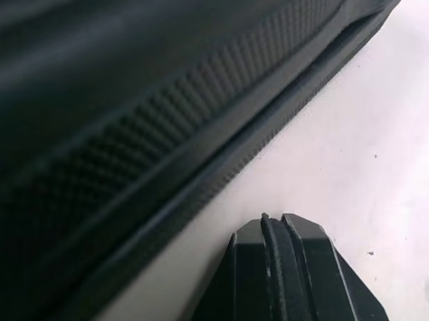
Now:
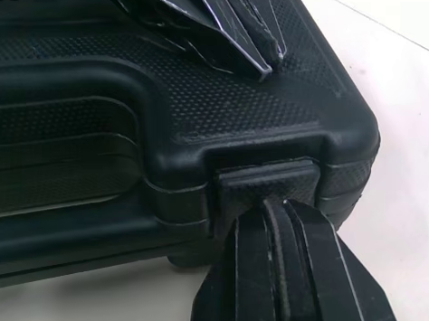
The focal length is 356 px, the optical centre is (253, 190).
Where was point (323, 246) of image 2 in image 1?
on the gripper
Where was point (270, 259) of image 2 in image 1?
on the gripper
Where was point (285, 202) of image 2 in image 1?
on the gripper
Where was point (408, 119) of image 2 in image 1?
out of view
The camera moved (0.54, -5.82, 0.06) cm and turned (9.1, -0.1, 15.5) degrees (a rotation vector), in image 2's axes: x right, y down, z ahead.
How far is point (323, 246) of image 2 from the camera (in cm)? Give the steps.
Match in image 1: it moves with the camera, so can't triangulate
Depth by eye ≈ 6.7 cm
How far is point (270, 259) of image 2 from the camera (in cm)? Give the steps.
Match in image 1: it moves with the camera, so can't triangulate
Depth by eye ≈ 6.4 cm
